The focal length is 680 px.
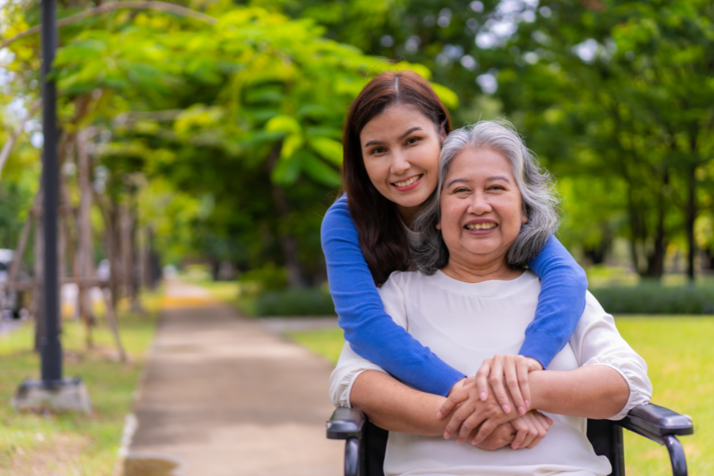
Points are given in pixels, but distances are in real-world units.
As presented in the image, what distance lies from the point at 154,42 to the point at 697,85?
10385 mm

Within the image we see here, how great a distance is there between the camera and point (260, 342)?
1170cm

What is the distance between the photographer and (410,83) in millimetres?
2309

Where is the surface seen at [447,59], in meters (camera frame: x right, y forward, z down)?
(1.76, 13.17, -3.46)

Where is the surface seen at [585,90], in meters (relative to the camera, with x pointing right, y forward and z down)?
(4.91, 14.61, -3.16)

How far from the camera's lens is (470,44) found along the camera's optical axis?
1308 centimetres

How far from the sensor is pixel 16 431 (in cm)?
439

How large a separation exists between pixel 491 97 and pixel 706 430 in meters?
10.8

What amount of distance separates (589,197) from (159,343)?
16023 mm

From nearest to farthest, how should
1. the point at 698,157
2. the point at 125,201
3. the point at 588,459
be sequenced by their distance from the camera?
1. the point at 588,459
2. the point at 698,157
3. the point at 125,201

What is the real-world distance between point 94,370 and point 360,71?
4911 millimetres

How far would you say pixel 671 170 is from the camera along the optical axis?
15.1m

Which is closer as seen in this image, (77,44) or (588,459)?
(588,459)

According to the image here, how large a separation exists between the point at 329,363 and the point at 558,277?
7095 mm

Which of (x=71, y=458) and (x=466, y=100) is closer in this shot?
(x=71, y=458)

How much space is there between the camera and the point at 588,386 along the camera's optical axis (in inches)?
77.4

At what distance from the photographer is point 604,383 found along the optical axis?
77.9 inches

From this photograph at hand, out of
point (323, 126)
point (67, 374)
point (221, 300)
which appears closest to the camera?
point (323, 126)

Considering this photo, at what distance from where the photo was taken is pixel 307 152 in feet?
17.2

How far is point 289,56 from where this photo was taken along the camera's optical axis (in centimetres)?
507

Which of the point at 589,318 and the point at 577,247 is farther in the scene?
the point at 577,247

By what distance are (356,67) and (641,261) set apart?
20980 mm

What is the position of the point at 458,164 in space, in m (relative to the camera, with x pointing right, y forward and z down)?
(0.33, 2.19, -0.24)
